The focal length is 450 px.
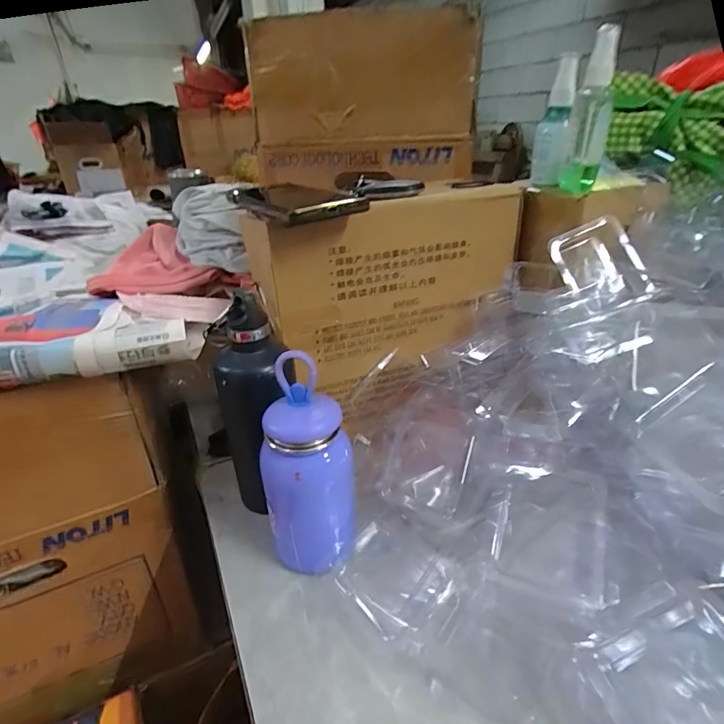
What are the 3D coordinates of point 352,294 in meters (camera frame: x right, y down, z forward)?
(-0.010, -0.069, 0.463)

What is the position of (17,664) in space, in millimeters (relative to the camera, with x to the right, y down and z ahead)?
(-399, 350, 520)

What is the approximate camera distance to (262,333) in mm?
388

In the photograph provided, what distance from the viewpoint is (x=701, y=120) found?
47.8 centimetres

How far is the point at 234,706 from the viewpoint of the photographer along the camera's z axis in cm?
53.1

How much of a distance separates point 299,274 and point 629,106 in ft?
1.423

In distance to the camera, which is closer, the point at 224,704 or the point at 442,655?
the point at 442,655

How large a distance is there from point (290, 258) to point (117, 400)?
0.735 feet

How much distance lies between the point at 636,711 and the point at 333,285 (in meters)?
0.398

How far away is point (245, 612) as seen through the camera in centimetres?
36.0

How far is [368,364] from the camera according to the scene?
19.88 inches

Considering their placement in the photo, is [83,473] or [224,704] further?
[224,704]

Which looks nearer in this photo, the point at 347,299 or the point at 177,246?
the point at 347,299

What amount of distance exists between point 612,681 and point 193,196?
0.623m

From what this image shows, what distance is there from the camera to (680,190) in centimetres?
49.1

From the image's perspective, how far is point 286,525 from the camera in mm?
375

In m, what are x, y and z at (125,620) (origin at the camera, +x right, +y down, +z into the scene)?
(-0.298, 0.325, 0.565)

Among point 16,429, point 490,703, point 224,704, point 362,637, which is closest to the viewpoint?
point 490,703

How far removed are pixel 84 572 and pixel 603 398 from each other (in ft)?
1.893

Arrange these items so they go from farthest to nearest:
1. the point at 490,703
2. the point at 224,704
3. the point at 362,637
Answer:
the point at 224,704, the point at 362,637, the point at 490,703

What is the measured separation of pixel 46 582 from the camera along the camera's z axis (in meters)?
0.492

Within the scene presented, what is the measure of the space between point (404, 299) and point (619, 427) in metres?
0.238

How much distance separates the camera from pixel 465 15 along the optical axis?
599 millimetres
